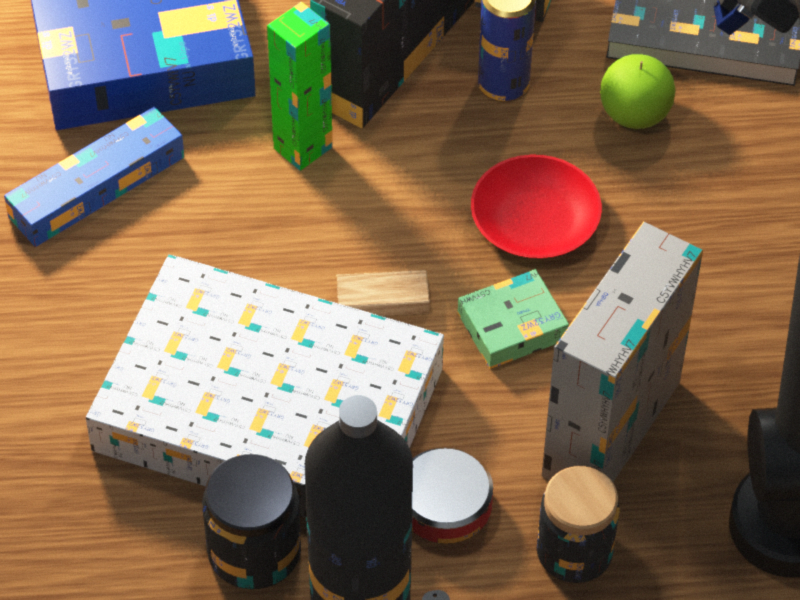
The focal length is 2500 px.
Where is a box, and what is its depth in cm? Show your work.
Pixel: (94, 176)
Edges: (15, 223), (174, 128)
Span in pixels = sqrt((174 - 15)^2 + (223 - 128)^2) = 185 px
Actual span: about 18.3 cm
Distance = focal length * actual span / span in pixels = 2500 * 18.3 / 185 = 247.3 cm
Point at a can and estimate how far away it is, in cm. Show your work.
Pixel: (506, 48)
Edges: (479, 48), (531, 51)
Span in pixels = sqrt((531 - 479)^2 + (51 - 48)^2) = 52 px
Actual span: about 5.2 cm
Distance = focal length * actual span / span in pixels = 2500 * 5.2 / 52 = 250.0 cm
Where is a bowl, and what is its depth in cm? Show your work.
Pixel: (536, 206)
Edges: (471, 206), (600, 206)
Span in pixels = 600 - 471 = 129 px
Actual span: about 12.6 cm
Distance = focal length * actual span / span in pixels = 2500 * 12.6 / 129 = 244.2 cm
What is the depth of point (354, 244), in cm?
243.7
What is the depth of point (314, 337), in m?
2.303
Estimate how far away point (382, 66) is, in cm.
248.9
